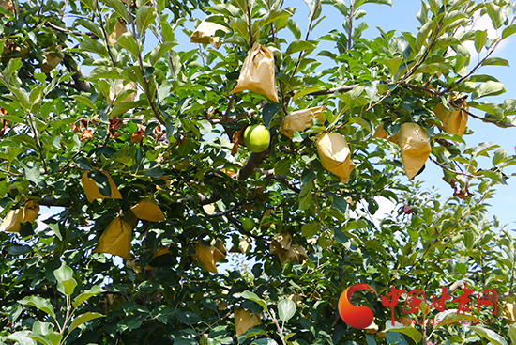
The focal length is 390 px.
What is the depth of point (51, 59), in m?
2.992
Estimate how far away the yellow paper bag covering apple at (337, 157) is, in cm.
143.3
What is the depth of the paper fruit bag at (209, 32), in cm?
165.6
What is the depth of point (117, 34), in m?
3.010
